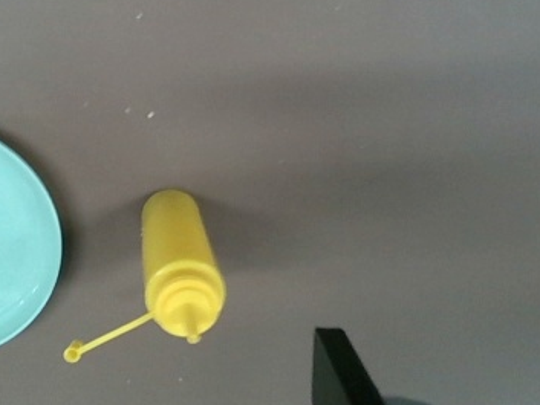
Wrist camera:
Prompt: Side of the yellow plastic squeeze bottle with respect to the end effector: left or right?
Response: right

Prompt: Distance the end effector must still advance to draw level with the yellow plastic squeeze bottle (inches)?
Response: about 6.8 inches

